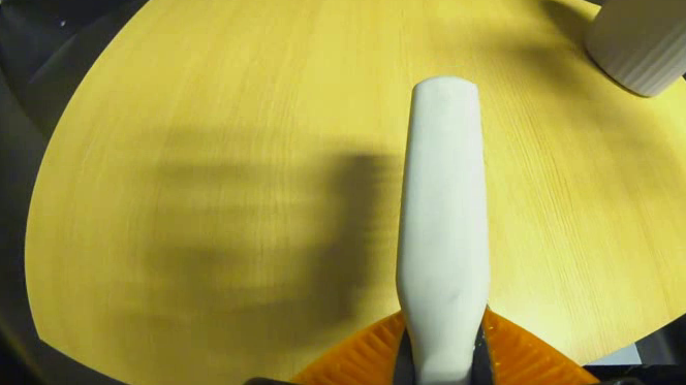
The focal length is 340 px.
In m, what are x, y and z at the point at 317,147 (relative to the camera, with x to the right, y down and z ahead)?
(-0.023, -0.045, 0.292)

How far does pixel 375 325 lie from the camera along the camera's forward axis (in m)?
0.133

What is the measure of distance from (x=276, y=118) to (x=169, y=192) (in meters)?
0.129

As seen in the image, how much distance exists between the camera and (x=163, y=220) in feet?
0.852

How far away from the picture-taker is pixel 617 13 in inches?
10.92

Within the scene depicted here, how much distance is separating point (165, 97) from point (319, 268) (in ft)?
0.889

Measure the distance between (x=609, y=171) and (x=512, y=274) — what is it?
0.187 metres

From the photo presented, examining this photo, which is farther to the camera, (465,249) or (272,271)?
(272,271)

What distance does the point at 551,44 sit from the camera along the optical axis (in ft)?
1.244

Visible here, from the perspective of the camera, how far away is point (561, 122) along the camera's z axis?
1.005ft

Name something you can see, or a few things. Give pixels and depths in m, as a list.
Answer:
- broom (441, 199): 0.120 m
- desk (222, 179): 0.278 m

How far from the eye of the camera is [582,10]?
0.456m

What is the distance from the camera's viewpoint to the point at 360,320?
8.74 inches

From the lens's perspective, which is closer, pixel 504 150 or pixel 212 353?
pixel 212 353

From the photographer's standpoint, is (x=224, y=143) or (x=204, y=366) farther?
(x=224, y=143)

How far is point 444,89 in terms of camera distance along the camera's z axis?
5.62 inches

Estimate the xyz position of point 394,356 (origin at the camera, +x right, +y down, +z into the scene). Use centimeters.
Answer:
(1.4, 6.9, 10.8)

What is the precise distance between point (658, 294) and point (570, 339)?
0.128m
